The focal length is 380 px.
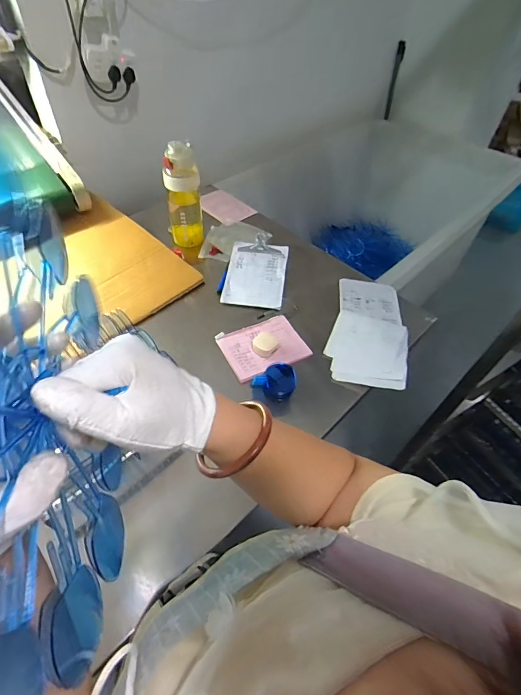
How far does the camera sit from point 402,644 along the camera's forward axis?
21.7cm

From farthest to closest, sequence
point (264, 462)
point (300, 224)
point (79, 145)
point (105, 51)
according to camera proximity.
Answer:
1. point (300, 224)
2. point (79, 145)
3. point (105, 51)
4. point (264, 462)

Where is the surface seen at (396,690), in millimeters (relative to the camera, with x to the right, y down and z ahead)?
(72, 183, 202)

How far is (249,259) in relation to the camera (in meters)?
0.995

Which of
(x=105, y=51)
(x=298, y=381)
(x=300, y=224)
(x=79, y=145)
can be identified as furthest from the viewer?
(x=300, y=224)

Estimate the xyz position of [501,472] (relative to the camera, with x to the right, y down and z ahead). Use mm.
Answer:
(547, 284, 861)

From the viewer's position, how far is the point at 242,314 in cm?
90.4

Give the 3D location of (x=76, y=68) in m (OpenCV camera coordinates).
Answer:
(-0.479, -0.727, 0.987)

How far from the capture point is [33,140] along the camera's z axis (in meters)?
1.053

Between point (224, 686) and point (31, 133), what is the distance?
1.303m

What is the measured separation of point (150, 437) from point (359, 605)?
0.170 meters

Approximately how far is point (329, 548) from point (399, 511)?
2.56 inches

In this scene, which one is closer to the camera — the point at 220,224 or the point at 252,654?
the point at 252,654

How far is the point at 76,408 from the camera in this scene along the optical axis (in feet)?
0.709

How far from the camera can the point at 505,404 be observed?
88.0 cm

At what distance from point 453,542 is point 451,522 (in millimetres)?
19

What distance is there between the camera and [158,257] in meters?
0.955

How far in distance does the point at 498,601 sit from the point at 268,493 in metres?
0.182

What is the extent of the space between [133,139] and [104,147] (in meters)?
0.117

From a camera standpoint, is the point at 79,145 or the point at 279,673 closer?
the point at 279,673

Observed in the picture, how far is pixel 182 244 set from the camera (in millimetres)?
1035

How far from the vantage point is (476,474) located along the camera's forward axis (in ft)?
3.118

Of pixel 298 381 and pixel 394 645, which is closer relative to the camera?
pixel 394 645
